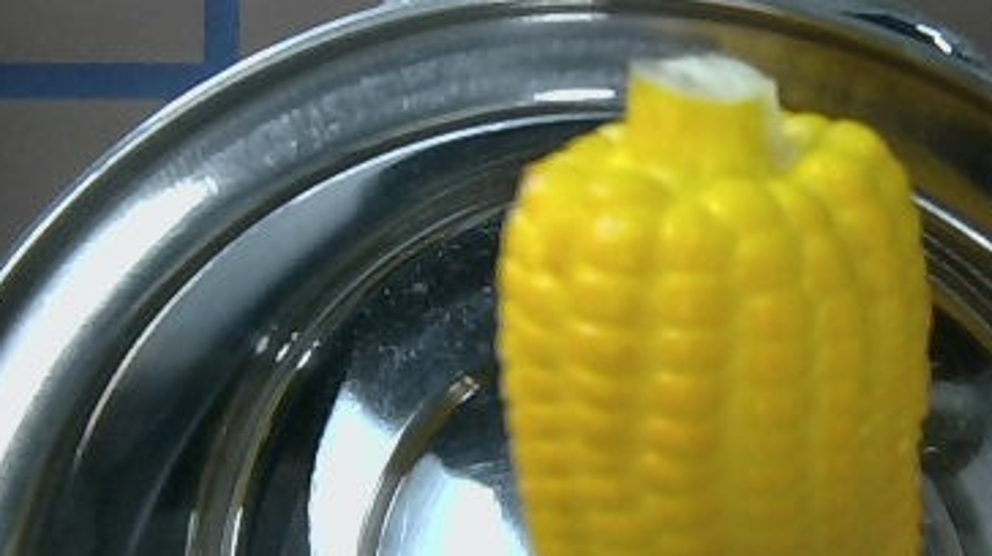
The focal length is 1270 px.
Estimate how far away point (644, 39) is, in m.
0.187
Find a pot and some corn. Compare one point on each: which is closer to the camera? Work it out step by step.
Pot: at (200, 470), depth ≈ 24.9 cm
Corn: at (715, 292), depth ≈ 14.5 cm
Depths: 14.5 < 24.9
Closer: corn
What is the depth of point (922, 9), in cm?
30.8
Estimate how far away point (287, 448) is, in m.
0.267
